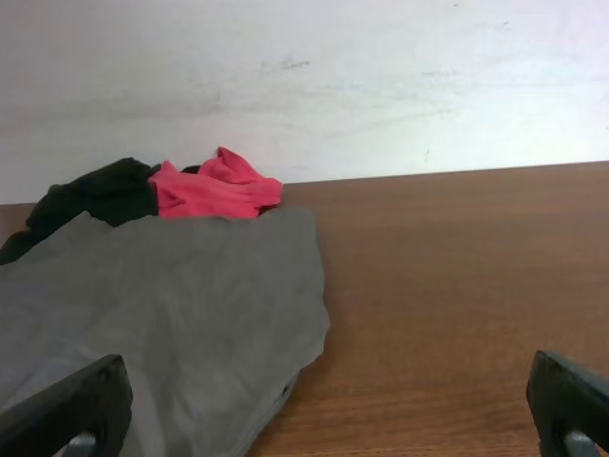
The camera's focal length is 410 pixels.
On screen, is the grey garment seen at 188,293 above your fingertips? yes
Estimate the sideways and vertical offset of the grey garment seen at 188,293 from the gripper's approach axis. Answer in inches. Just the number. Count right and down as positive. (-4.7, 5.0)
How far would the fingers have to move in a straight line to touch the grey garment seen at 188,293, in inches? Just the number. 10.8
